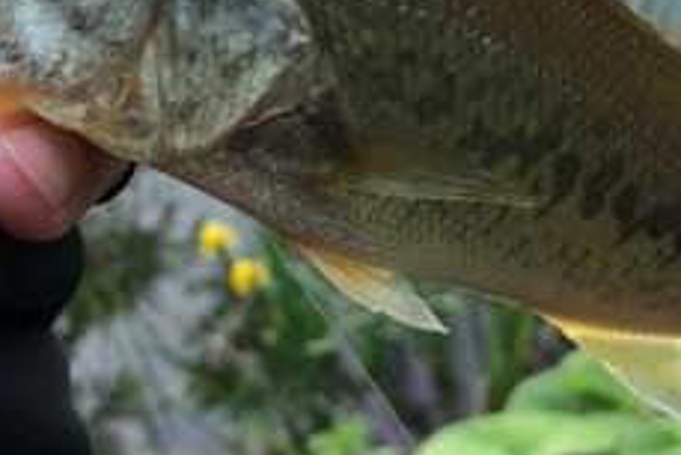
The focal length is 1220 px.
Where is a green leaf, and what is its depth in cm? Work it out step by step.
Position in the image: (515, 444)
Edges: (423, 453), (617, 435)
Size in pixels = √((617 − 423)² + (453 − 435)²) = 195 px
Actual size ≈ 11.0 cm
Depth = focal length × actual size ÷ size in pixels = 1220 × 11.0 ÷ 195 = 68.8 cm
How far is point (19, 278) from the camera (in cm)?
41.4
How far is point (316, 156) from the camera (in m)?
0.39
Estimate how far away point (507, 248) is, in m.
0.41
